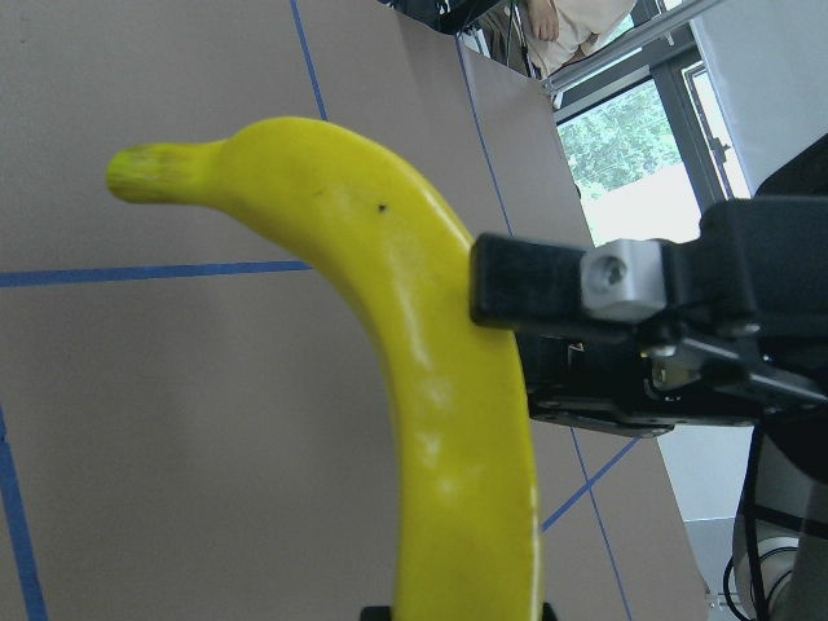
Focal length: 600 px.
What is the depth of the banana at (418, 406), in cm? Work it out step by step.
Actual span: about 13.9 cm
Endpoints: (238, 133), (540, 591)
Span in the image = sqrt((540 - 238)^2 + (591 - 133)^2) = 549 px
Depth = focal length * actual span / span in the image = 600 * 13.9 / 549 = 15.2 cm
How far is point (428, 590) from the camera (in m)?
0.136
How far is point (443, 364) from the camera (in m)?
0.143
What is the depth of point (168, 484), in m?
0.445
